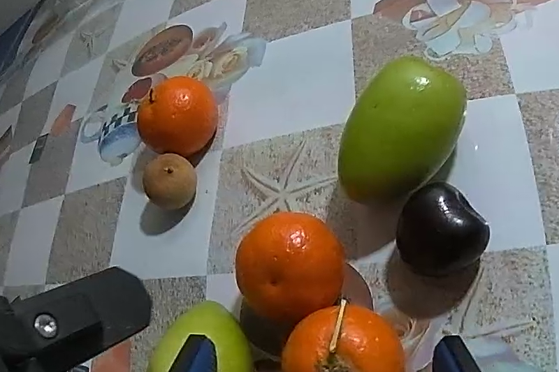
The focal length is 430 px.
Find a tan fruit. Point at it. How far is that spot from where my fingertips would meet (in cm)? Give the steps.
Where the fingertips would meet: pixel (324, 351), depth ≈ 12.9 cm
Tan fruit: pixel (169, 180), depth ≈ 17.8 cm
Ahead = object depth − fingertip depth = 17.8 − 12.9 = 4.9 cm
Right of the fingertips ≈ -6.7 cm
Down from the fingertips ≈ -6.0 cm
Distance = √(ahead² + right² + down²) = √(4.9² + (-6.7)² + (-6.0)²) = 10.2 cm
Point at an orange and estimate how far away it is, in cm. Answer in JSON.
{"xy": [177, 117], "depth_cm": 17.9}
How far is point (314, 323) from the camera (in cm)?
12.1
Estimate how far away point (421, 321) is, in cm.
13.8
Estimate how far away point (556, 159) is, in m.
0.135
